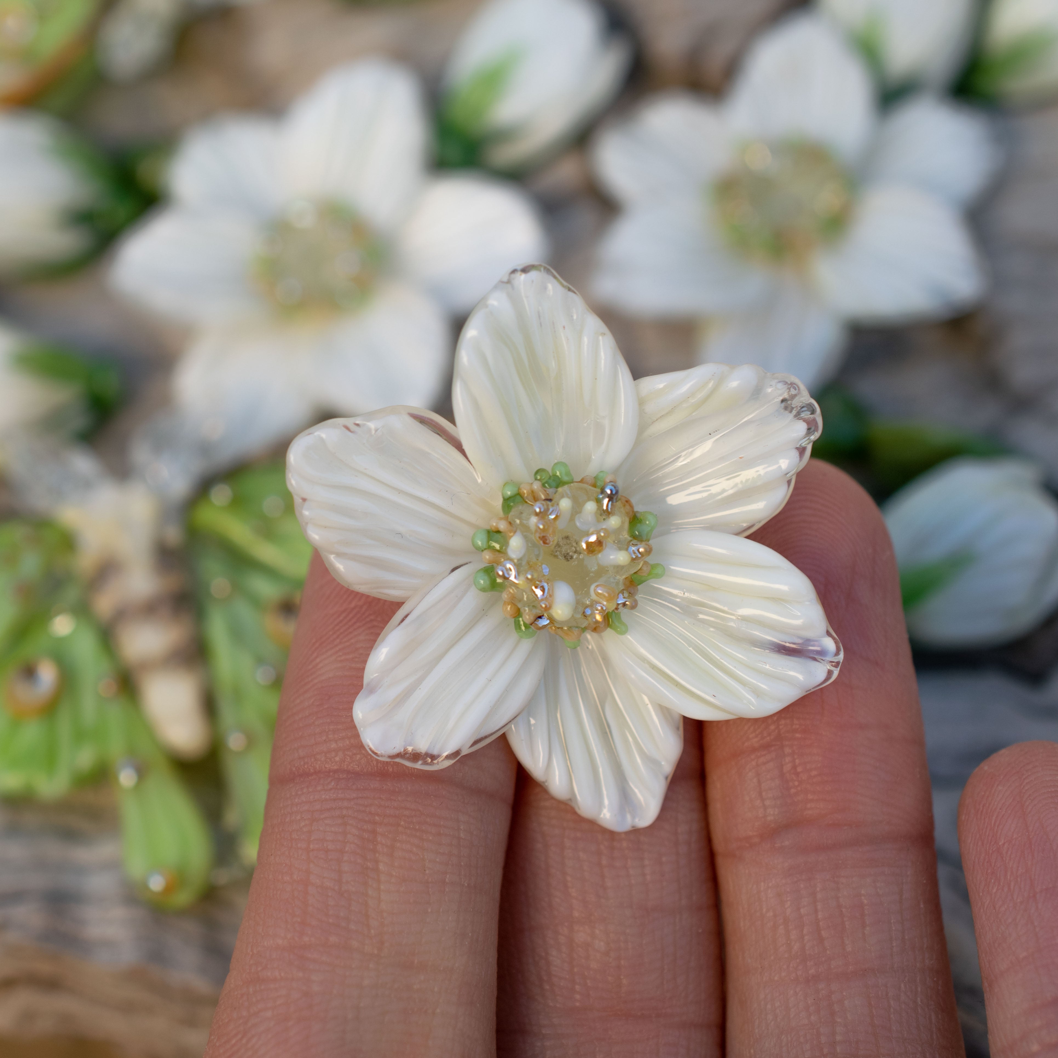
Prompt: Not the length, the width: how wide is the white glass flower bead near x=568, y=552, in cm? Number only.
Response: 4.4

Prompt: Give me the width of the white flower petal near x=724, y=629, please. (in cm) Number only.
Response: 1.4

Prompt: How far from the white glass flower bead near x=568, y=552 is the white flower petal near x=724, y=629, in cm? Number only.
Response: 1.4

Prompt: Does the flower center stamen cluster near x=567, y=555 fit in 3 cm of space side to side? Answer yes or no.
Response: yes

Prompt: Depth to the flower center stamen cluster near x=567, y=555, please. (in cm) Number only.
Response: 12.1

